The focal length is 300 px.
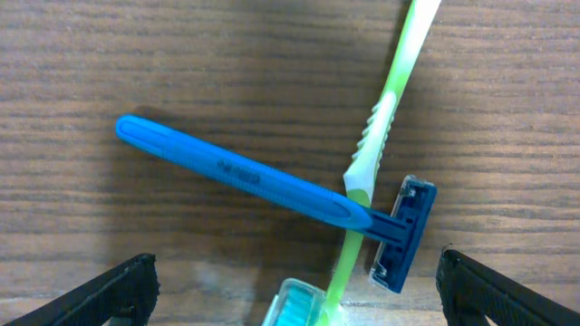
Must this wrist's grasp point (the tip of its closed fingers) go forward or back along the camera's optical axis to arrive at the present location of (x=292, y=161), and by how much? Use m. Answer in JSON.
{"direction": "forward", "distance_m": 0.018}

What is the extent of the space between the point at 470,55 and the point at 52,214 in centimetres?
17.3

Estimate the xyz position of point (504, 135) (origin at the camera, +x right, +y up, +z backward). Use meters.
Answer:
(0.087, 0.012, -0.120)

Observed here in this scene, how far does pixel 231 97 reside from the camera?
112 millimetres

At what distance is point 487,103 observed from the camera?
12.0 centimetres

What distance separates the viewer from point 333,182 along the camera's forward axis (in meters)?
0.11

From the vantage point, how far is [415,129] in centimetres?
11.7

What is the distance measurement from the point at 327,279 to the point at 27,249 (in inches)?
4.32

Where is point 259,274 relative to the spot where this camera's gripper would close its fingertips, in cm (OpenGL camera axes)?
(-1.2, -0.8, -1.5)

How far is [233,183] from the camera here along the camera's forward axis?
0.336 ft

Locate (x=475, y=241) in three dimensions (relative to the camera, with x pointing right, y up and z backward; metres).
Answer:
(0.073, -0.031, -0.118)

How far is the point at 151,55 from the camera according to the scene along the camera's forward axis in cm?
11.1

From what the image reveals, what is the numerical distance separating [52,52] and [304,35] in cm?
9.4

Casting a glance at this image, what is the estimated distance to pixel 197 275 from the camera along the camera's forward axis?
10.9 centimetres

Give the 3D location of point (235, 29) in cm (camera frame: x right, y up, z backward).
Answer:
(-2.2, 5.2, -11.3)

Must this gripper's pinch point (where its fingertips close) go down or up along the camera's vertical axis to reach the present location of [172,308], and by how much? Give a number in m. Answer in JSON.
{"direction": "down", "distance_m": 0.020}

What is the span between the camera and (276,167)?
11.3 centimetres

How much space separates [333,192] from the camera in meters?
0.10

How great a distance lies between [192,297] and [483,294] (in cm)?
9.3

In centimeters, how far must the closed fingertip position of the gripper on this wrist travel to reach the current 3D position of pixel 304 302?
2.4

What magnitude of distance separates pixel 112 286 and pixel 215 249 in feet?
0.13

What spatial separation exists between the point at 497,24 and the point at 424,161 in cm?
6.6
